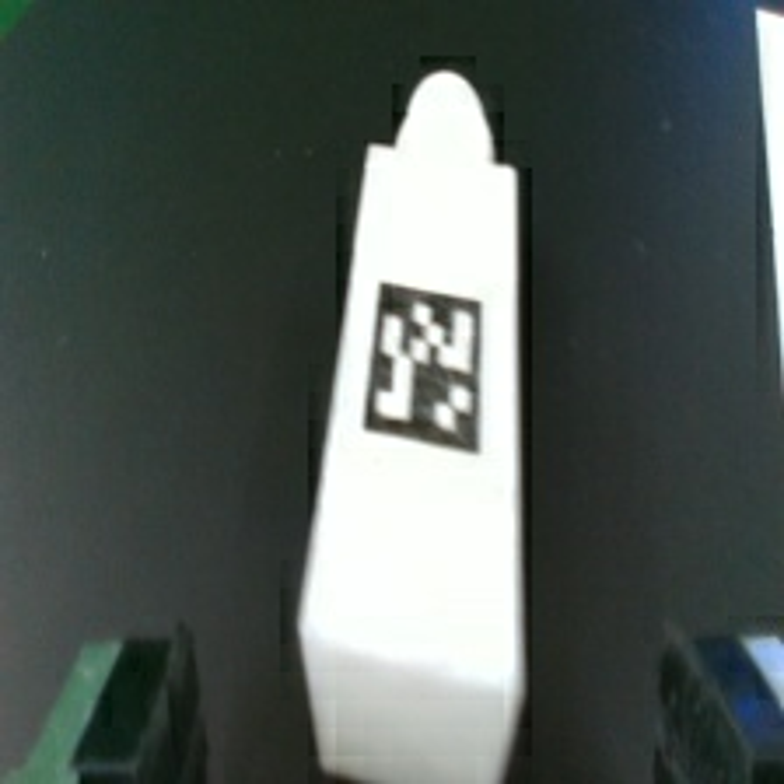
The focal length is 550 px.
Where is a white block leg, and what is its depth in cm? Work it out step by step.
Position in the image: (421, 421)
Endpoints: (331, 430), (517, 428)
Apparent span = √((517 − 331)² + (430 − 428)²) = 186 px
Real span ≈ 3.0 cm
Distance = focal length × real span / apparent span = 550 × 3.0 / 186 = 8.9 cm
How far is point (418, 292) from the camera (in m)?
0.102
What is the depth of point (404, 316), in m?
0.100
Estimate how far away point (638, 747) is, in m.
0.101
